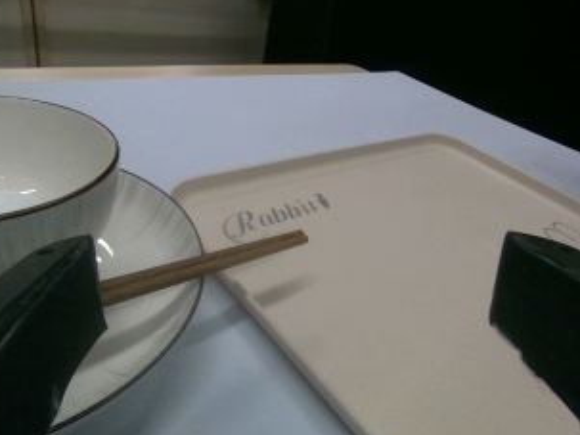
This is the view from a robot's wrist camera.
the chopsticks at (203, 267) depth from viewpoint = 186 millimeters.
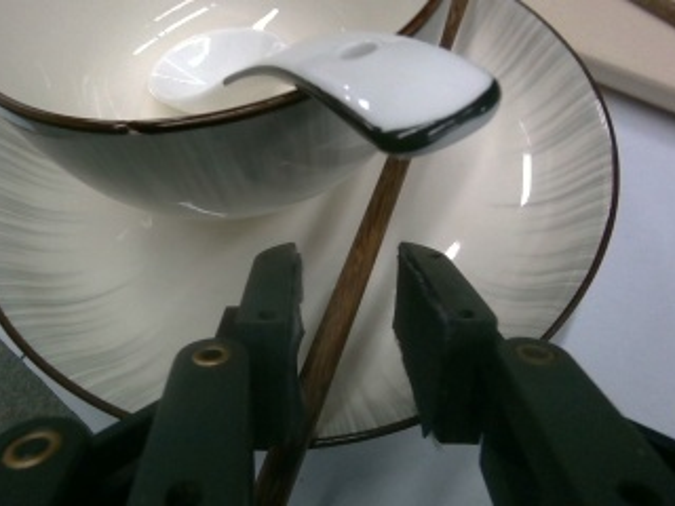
the thin brown wooden chopstick at (353, 277) depth from viewpoint = 110 millimeters.
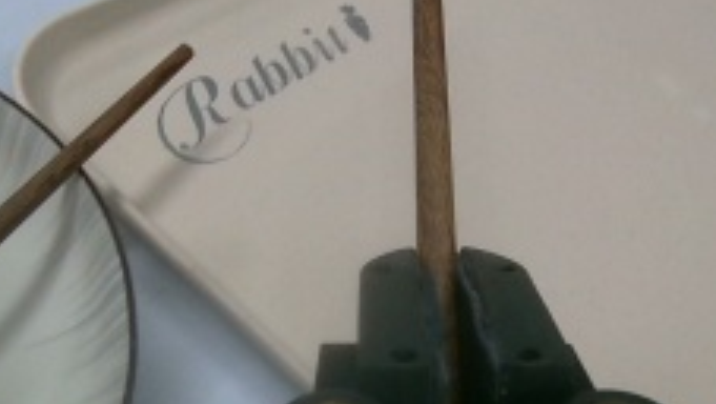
the spot at (279, 127) depth from viewpoint = 226 millimeters.
